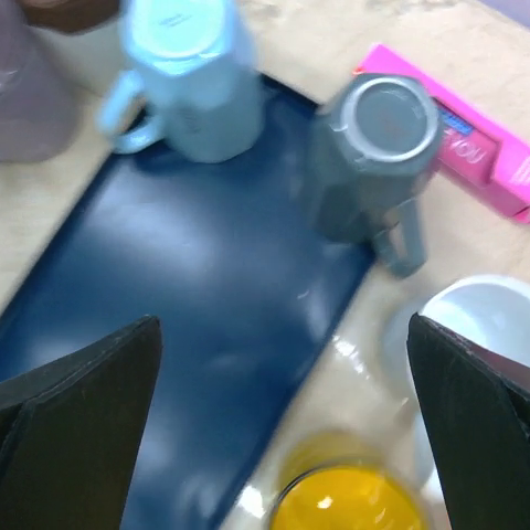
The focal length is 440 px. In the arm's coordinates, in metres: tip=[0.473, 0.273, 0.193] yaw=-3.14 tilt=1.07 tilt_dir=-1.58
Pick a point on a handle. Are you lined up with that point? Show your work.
Handle: pixel (127, 88)
Where the gripper would land if lowered straight down: (281, 341)
Offset right in the picture ≈ -0.094 m
Offset up in the picture ≈ 0.148 m
Picture right, in the arm's axes = (cos(yaw), sin(yaw)) = (cos(-3.14), sin(-3.14)) = (-1.000, -0.002)
Picture up, in the arm's axes = (-sin(yaw), cos(yaw)) = (0.002, -1.000)
Move = offset right × picture right + offset up × picture up = -0.094 × (-1.000, -0.002) + 0.148 × (0.002, -1.000) = (0.094, -0.148) m
New position = tip + move = (0.473, 0.273) + (0.094, -0.148) = (0.567, 0.125) m
Length of the move = √(0.094² + (-0.148)²) = 0.175 m
Lined up (within 0.02 m)? 0.175 ≥ 0.02, so no
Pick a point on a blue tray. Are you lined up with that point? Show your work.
Blue tray: pixel (208, 248)
Where the gripper would land if lowered straight down: (281, 341)
Offset right in the picture ≈ -0.056 m
Offset up in the picture ≈ 0.069 m
Picture right, in the arm's axes = (cos(yaw), sin(yaw)) = (cos(-3.14), sin(-3.14)) = (-1.000, -0.002)
Picture up, in the arm's axes = (-sin(yaw), cos(yaw)) = (0.002, -1.000)
Move = offset right × picture right + offset up × picture up = -0.056 × (-1.000, -0.002) + 0.069 × (0.002, -1.000) = (0.056, -0.069) m
New position = tip + move = (0.473, 0.273) + (0.056, -0.069) = (0.529, 0.204) m
Length of the move = √(0.056² + (-0.069)²) = 0.089 m
Lined up (within 0.02 m)? 0.089 ≥ 0.02, so no
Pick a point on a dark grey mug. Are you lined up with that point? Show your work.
Dark grey mug: pixel (378, 133)
Where the gripper would land if lowered straight down: (281, 341)
Offset right in the picture ≈ 0.049 m
Offset up in the picture ≈ 0.102 m
Picture right, in the arm's axes = (cos(yaw), sin(yaw)) = (cos(-3.14), sin(-3.14)) = (-1.000, -0.002)
Picture up, in the arm's axes = (-sin(yaw), cos(yaw)) = (0.002, -1.000)
Move = offset right × picture right + offset up × picture up = 0.049 × (-1.000, -0.002) + 0.102 × (0.002, -1.000) = (-0.049, -0.102) m
New position = tip + move = (0.473, 0.273) + (-0.049, -0.102) = (0.424, 0.171) m
Length of the move = √((-0.049)² + (-0.102)²) = 0.113 m
Lined up (within 0.02 m)? 0.113 ≥ 0.02, so no
